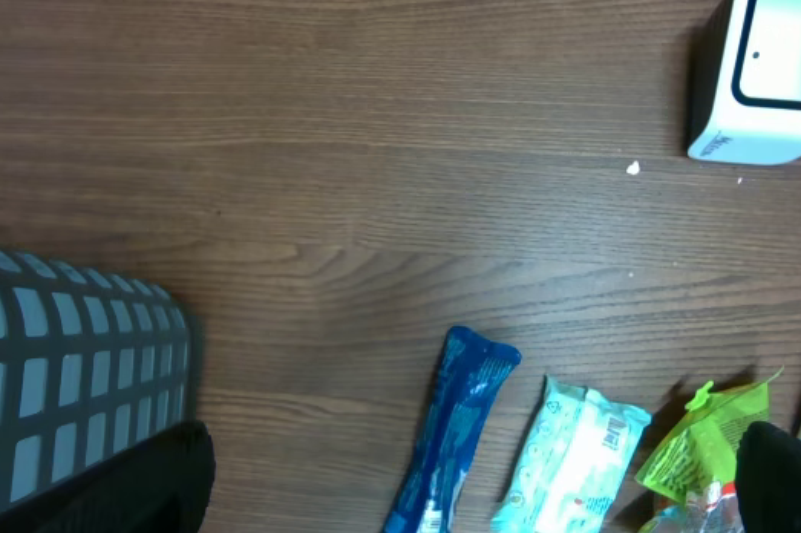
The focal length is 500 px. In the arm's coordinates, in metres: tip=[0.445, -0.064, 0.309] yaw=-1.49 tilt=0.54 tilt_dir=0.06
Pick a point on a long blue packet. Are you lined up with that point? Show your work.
Long blue packet: at (481, 362)
Where the gripper would land: (461, 350)
Error right in the picture ≈ 0.015 m
Error up in the picture ≈ -0.008 m
Picture right, in the arm's axes = (cos(yaw), sin(yaw)) = (cos(-1.49), sin(-1.49)) = (0.081, -0.997)
Picture up, in the arm's axes = (-sin(yaw), cos(yaw)) = (0.997, 0.081)
Move = error right × picture right + error up × picture up = 0.015 × (0.081, -0.997) + (-0.008) × (0.997, 0.081) = (-0.007, -0.016) m
Goal = tip + move = (0.445, -0.064) + (-0.007, -0.016) = (0.438, -0.080) m
Length of the move = √((-0.007)² + (-0.016)²) = 0.017 m
Lined up (within 0.02 m)? 0.017 < 0.02, so yes
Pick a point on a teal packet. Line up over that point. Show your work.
Teal packet: at (585, 431)
Where the gripper would land: (461, 350)
Error right in the picture ≈ 0.093 m
Error up in the picture ≈ -0.060 m
Picture right, in the arm's axes = (cos(yaw), sin(yaw)) = (cos(-1.49), sin(-1.49)) = (0.081, -0.997)
Picture up, in the arm's axes = (-sin(yaw), cos(yaw)) = (0.997, 0.081)
Move = error right × picture right + error up × picture up = 0.093 × (0.081, -0.997) + (-0.060) × (0.997, 0.081) = (-0.052, -0.098) m
Goal = tip + move = (0.445, -0.064) + (-0.052, -0.098) = (0.393, -0.162) m
Length of the move = √((-0.052)² + (-0.098)²) = 0.111 m
Lined up before the move (within 0.02 m)? 0.111 ≥ 0.02, so no
